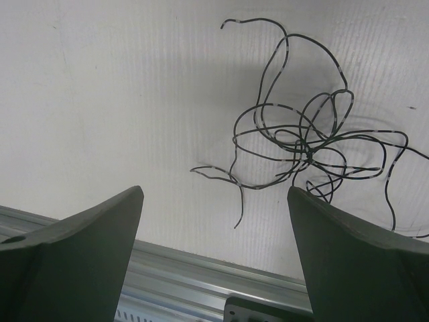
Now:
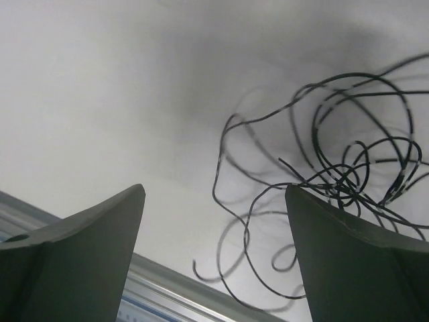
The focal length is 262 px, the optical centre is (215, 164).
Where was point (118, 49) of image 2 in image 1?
[44, 63]
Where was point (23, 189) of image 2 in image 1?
[13, 195]
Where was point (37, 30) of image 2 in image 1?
[1, 67]
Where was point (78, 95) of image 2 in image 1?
[30, 102]
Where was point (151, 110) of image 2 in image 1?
[70, 97]
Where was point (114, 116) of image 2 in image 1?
[53, 109]
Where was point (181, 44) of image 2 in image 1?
[72, 48]
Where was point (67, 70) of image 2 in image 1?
[21, 87]
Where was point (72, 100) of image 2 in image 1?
[28, 107]
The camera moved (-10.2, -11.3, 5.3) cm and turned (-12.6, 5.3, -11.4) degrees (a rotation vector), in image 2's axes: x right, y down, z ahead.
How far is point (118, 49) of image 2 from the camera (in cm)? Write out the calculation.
In image 1: (44, 63)
Lens distortion: small
Without the rotation = (44, 63) rotated by (12.6, -5.3, 11.4) degrees = (14, -65)
Parallax in y = -65 - 49 = -114 px
Pixels from centre = -65 - 164 = -229 px
Depth = (focal length * move down - pixels from centre * move ahead) / parallax = (262 * (-11.3) - (-229) * 5.3) / (-114) = (-2960.6 - (-1213.7)) / (-114) = -1746.9 / (-114) = 15.3 cm
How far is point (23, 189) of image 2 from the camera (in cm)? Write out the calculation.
In image 1: (13, 195)
Lens distortion: small
Without the rotation = (13, 195) rotated by (12.6, -5.3, 11.4) degrees = (-29, 90)
Parallax in y = 90 - 189 = -99 px
Pixels from centre = 90 - 164 = -74 px
Depth = (focal length * move down - pixels from centre * move ahead) / parallax = (262 * (-11.3) - (-74) * 5.3) / (-99) = (-2960.6 - (-392.2)) / (-99) = -2568.4 / (-99) = 25.9 cm
